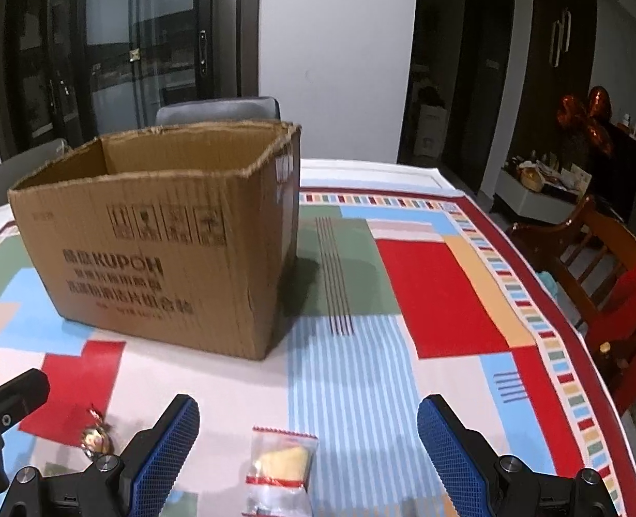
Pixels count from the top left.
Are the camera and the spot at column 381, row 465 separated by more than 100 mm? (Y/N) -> Y.
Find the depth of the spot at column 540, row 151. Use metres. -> Approx. 1.957 m.
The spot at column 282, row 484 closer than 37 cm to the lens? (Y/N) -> Y.
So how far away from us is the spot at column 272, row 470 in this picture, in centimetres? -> Approx. 16.0 cm.
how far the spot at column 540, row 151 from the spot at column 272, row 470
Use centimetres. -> Approx. 271.2 cm.
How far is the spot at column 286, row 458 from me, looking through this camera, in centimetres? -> Approx. 16.7 cm.
